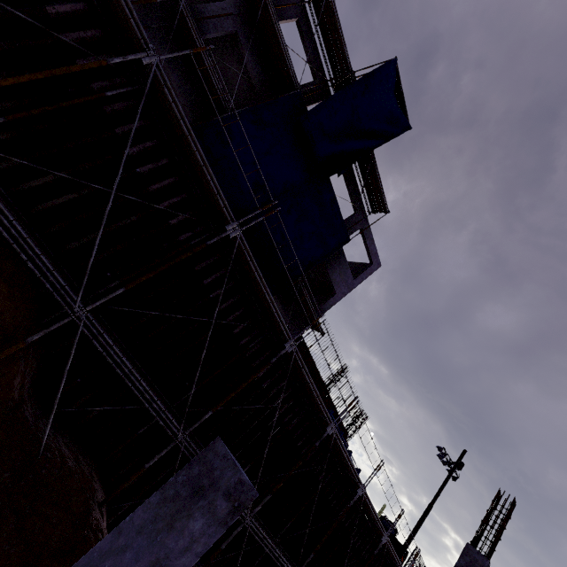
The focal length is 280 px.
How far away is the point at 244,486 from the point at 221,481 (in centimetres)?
34

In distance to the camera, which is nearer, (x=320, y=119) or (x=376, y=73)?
(x=320, y=119)

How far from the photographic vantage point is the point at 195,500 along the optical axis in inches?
122

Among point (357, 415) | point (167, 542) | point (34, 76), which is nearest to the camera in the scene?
point (167, 542)

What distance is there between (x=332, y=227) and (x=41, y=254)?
12.9 m

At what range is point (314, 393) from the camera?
383 inches

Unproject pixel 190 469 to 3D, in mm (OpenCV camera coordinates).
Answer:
(-1134, 2284, 3473)

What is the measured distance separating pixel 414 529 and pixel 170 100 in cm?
2990

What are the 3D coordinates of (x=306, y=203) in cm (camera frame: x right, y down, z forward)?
(120, -411, 1452)

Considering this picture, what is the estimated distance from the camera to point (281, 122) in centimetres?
1317

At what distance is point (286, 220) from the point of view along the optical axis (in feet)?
45.8

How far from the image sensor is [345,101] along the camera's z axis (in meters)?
14.8

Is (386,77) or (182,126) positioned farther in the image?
(386,77)

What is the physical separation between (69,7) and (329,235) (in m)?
12.3

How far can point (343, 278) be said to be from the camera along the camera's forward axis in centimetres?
1905

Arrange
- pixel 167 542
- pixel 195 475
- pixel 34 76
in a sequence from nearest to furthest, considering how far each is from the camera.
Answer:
pixel 167 542, pixel 195 475, pixel 34 76

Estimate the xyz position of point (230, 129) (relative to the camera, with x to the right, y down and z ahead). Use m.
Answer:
(-2.22, -6.46, 11.92)

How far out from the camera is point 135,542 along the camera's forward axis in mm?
2957

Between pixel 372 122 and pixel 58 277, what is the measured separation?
16570 millimetres

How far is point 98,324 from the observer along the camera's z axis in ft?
21.2

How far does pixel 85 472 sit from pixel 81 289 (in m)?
4.53

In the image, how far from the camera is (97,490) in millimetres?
6746

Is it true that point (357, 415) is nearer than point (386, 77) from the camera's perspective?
No
